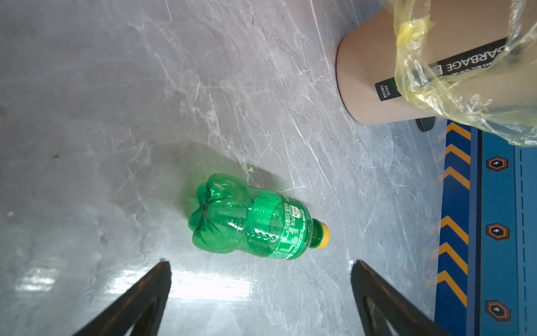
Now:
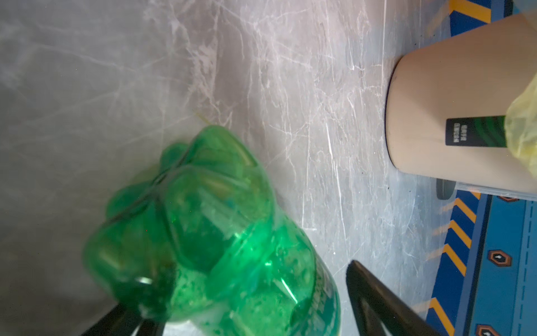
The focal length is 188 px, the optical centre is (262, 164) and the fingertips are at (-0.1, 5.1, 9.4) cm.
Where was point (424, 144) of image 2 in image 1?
[369, 104]
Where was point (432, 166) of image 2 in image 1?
[381, 117]
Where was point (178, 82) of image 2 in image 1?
[203, 135]
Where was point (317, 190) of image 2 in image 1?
[298, 162]
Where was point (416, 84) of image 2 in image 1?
[352, 63]
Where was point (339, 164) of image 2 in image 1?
[310, 139]
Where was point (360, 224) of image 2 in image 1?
[341, 173]
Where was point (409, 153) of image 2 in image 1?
[363, 113]
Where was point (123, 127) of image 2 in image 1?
[187, 165]
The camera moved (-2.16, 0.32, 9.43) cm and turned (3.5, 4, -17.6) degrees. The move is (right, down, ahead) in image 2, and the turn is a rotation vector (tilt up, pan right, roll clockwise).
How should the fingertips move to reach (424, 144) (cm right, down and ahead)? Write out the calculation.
Match in image 1: (369, 104)
Lens distortion: small
With the camera's turn undone = (369, 104) rotated by (-3.5, -4, 17.6) degrees = (362, 149)
Parallax in x = 362 - 424 = -62 px
Pixels from centre = 362 - 262 = 100 px
Depth = (focal length * move right - pixels from centre * move ahead) / parallax = (188 * (-2.16) - 100 * 9.43) / (-62) = (-406.08 - 943) / (-62) = -1349.08 / (-62) = 21.8 cm
Right of the camera ≈ 18.9 cm
Down from the camera ≈ -2.1 cm
From the fingertips = (right, down, depth) - fingertips = (18.9, -2.1, 21.8) - (-0.1, 5.1, 9.4) = (19.0, -7.2, 12.4) cm
Between the fingers? no
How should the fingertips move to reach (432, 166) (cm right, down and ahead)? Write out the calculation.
Match in image 1: (381, 117)
Lens distortion: small
With the camera's turn undone = (381, 117) rotated by (-3.5, -4, 17.6) degrees = (369, 165)
Parallax in x = 369 - 432 = -63 px
Pixels from centre = 369 - 262 = 107 px
Depth = (focal length * move right - pixels from centre * move ahead) / parallax = (188 * (-2.16) - 107 * 9.43) / (-63) = (-406.08 - 1009.01) / (-63) = -1415.09 / (-63) = 22.5 cm
Right of the camera ≈ 20.5 cm
Down from the camera ≈ 0.2 cm
From the fingertips = (right, down, depth) - fingertips = (20.5, 0.2, 22.5) - (-0.1, 5.1, 9.4) = (20.6, -4.9, 13.1) cm
Between the fingers? no
